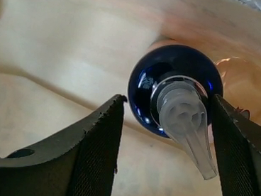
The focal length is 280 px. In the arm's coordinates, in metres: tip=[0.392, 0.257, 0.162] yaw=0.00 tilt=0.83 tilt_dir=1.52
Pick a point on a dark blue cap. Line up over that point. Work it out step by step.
Dark blue cap: at (174, 60)
Where the gripper would land: (166, 99)
Offset right in the picture: about 0.005 m
Offset up in the picture: about 0.021 m
Picture right, in the arm's axes = (cos(yaw), sin(yaw)) = (cos(0.00), sin(0.00)) = (1.000, 0.000)
Picture up, in the arm's axes = (-sin(yaw), cos(yaw)) = (0.000, 1.000)
Move = offset right * picture right + offset up * picture up = 0.005 * (1.000, 0.000) + 0.021 * (0.000, 1.000) = (0.005, 0.021) m
New position = tip + move = (0.392, 0.257) + (0.005, 0.021) = (0.397, 0.278) m
Distance to move = sqrt(0.005^2 + 0.021^2) = 0.022 m
Lined up already (within 0.02 m)? 0.022 >= 0.02, so no
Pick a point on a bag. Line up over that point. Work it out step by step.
Bag: at (74, 9)
Where the gripper would land: (166, 99)
Offset right in the picture: about -0.087 m
Offset up in the picture: about 0.066 m
Picture right, in the arm's axes = (cos(yaw), sin(yaw)) = (cos(0.00), sin(0.00)) = (1.000, 0.000)
Picture up, in the arm's axes = (-sin(yaw), cos(yaw)) = (0.000, 1.000)
Move = offset right * picture right + offset up * picture up = -0.087 * (1.000, 0.000) + 0.066 * (0.000, 1.000) = (-0.087, 0.066) m
New position = tip + move = (0.392, 0.257) + (-0.087, 0.066) = (0.305, 0.323) m
Distance to move = sqrt((-0.087)^2 + 0.066^2) = 0.109 m
Lined up already (within 0.02 m)? 0.109 >= 0.02, so no
